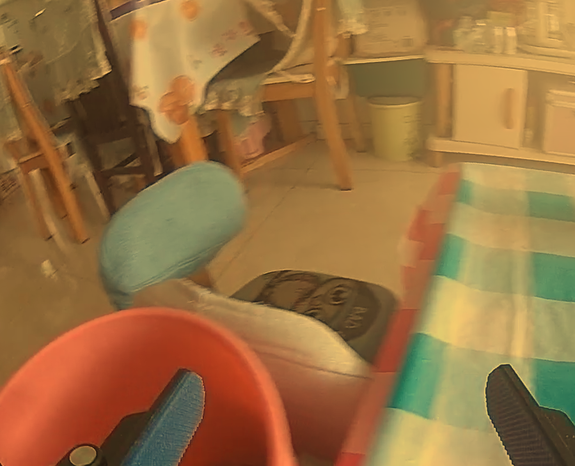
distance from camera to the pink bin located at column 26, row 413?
0.201 m.

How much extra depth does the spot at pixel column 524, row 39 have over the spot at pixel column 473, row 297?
0.786 m.

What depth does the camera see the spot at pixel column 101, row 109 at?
1.221 m.

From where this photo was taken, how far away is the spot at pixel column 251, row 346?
0.251 m.

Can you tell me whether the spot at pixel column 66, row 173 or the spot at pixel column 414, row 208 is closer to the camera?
The spot at pixel column 414, row 208.

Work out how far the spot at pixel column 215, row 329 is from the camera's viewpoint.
0.195 m.

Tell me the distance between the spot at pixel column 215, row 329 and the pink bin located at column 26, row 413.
0.158 m.

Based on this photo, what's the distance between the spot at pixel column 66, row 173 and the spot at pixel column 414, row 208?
1.340 m.

